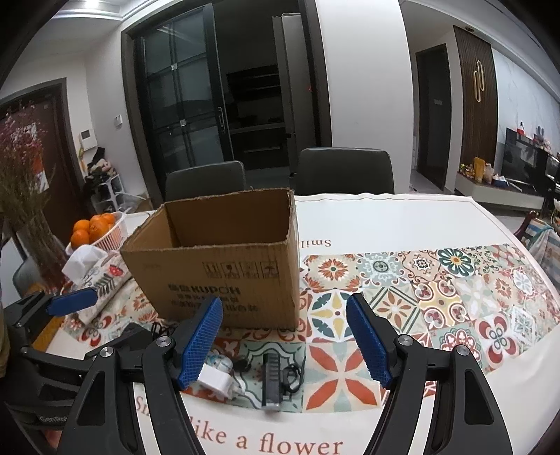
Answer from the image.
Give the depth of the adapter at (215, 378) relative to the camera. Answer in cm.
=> about 19.2 cm
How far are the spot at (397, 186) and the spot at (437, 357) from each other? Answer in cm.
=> about 162.2 cm
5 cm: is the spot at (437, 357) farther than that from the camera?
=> yes
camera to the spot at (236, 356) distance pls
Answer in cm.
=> about 25.7 cm
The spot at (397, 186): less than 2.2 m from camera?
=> yes
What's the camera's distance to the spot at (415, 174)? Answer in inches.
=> about 112.8 in
